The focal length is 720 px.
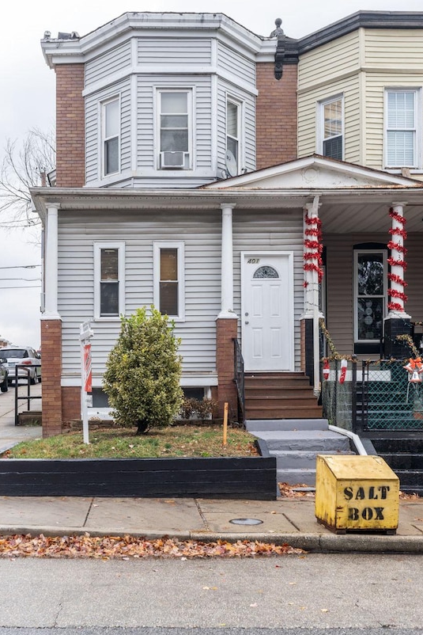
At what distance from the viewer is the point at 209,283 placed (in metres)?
14.3

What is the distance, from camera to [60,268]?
1417 centimetres

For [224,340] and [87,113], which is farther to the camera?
[87,113]

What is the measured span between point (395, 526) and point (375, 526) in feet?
0.69

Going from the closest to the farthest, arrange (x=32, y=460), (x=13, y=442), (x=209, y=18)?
(x=32, y=460), (x=13, y=442), (x=209, y=18)

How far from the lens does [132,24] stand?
52.5 feet

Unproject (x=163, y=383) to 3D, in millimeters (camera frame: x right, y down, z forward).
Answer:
(-727, 996, 10893)

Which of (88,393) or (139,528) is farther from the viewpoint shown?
(88,393)

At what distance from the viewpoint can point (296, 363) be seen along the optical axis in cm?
1410

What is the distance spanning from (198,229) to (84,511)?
723cm

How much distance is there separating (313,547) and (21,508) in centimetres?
343

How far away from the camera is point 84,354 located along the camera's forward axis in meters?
10.7

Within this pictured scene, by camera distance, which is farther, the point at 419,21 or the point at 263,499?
the point at 419,21

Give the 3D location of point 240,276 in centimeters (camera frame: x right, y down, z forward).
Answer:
(58, -80, 1429)

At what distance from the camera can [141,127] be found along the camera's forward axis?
16.1 meters

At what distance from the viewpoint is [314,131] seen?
17.1 metres

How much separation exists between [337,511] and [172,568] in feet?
6.39

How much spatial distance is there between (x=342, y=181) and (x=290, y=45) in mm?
5133

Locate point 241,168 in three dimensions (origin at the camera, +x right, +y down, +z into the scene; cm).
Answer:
(69, -344, 1670)

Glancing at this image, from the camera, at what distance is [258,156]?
17277 mm

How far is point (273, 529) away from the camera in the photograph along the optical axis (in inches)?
301

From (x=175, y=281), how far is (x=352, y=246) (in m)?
4.57

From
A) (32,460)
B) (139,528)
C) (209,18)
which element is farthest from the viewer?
(209,18)
